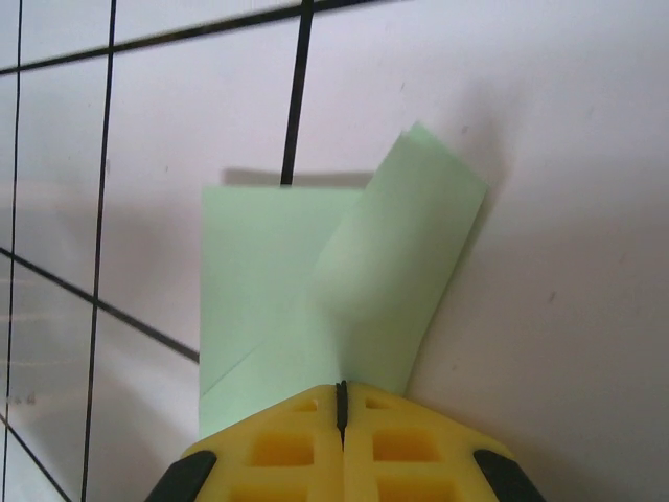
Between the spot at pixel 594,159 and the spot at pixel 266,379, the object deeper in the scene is the spot at pixel 266,379.
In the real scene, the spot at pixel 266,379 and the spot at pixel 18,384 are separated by 7.9 inches, point to point.
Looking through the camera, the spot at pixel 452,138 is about 3.2 inches away.
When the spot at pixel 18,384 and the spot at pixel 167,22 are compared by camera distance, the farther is the spot at pixel 18,384.
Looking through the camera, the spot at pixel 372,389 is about 3.3 inches away.
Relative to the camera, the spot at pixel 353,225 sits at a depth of 3.2 inches.
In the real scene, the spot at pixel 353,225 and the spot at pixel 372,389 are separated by 1.3 inches, point to point.
